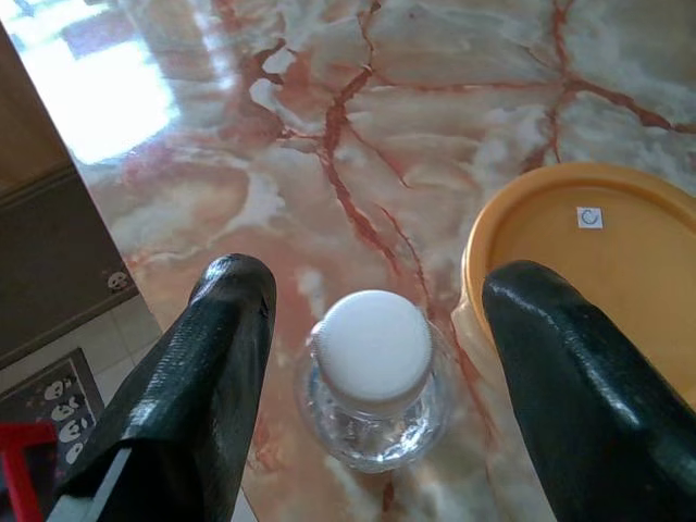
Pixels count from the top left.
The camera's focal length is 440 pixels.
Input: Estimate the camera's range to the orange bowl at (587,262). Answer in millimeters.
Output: 202
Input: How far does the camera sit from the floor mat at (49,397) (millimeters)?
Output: 937
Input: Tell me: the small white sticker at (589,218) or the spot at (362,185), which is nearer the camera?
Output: small white sticker at (589,218)
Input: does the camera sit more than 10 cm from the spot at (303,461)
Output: yes
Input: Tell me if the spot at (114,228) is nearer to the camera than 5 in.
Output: no
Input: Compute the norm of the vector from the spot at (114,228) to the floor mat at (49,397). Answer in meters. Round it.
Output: 0.89
